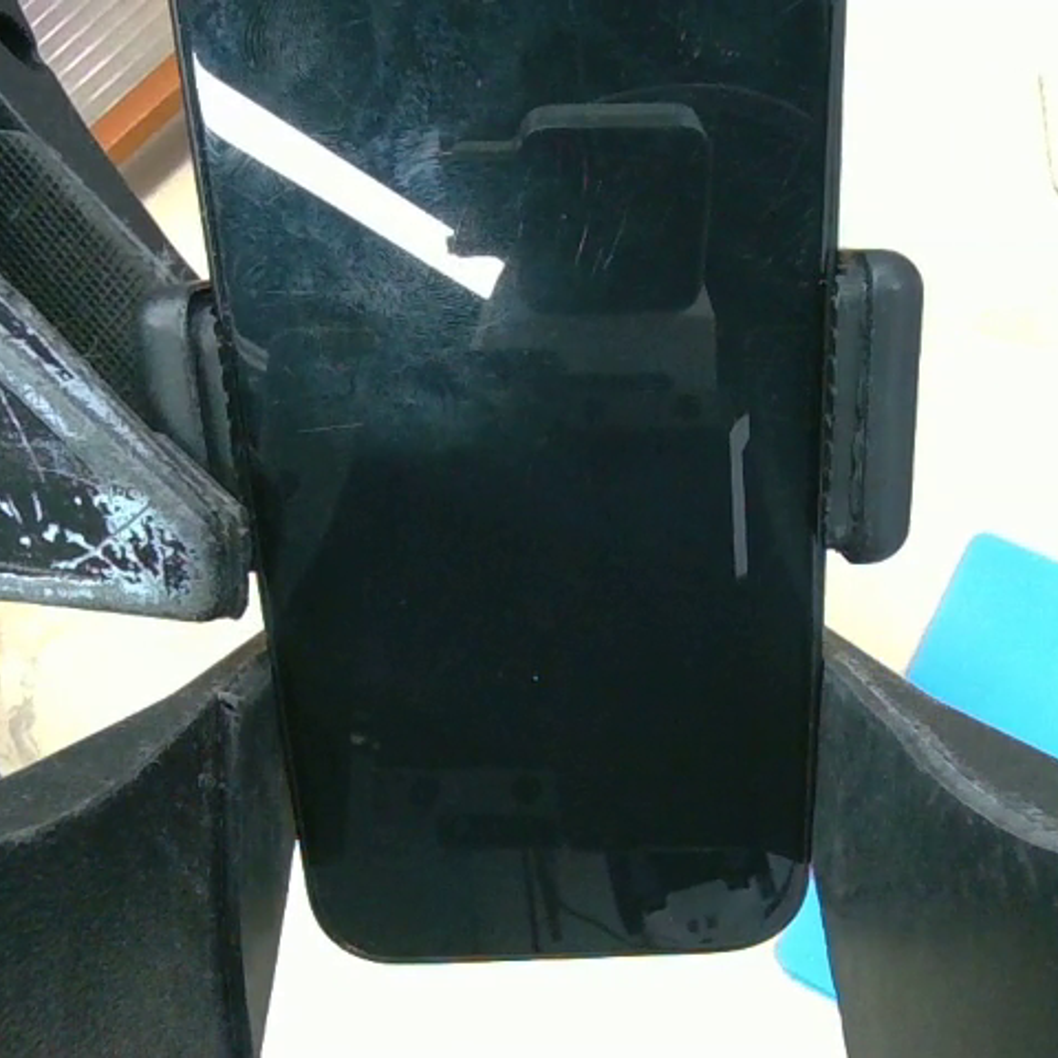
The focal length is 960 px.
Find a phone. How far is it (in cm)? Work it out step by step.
Position in the image: (519, 181)
Edge pixels: (247, 480), (821, 480)
Apparent span = 821 - 247 = 574 px
Actual span ≈ 6.8 cm
Distance from the camera = focal length · actual span / apparent span = 960 · 6.8 / 574 = 11.4 cm
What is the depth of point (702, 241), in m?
0.107
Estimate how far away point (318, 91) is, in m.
0.102
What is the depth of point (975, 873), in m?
0.082
